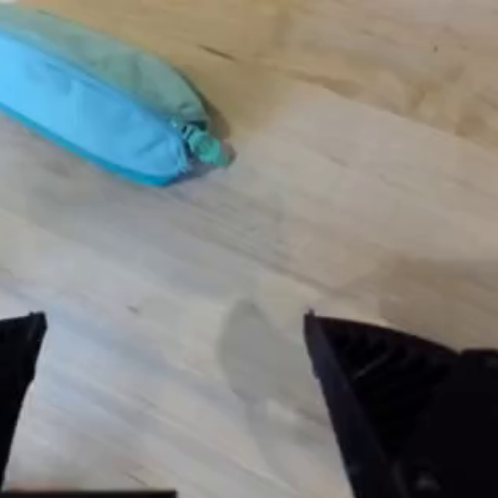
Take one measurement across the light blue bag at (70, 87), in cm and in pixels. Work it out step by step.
Actual size ≈ 8.4 cm
Opposite edges: (47, 134), (97, 34)
Size in the image = √((97 - 47)² + (134 - 34)²) = 112 px
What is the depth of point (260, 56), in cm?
43.7
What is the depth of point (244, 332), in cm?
44.1
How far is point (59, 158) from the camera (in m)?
0.484
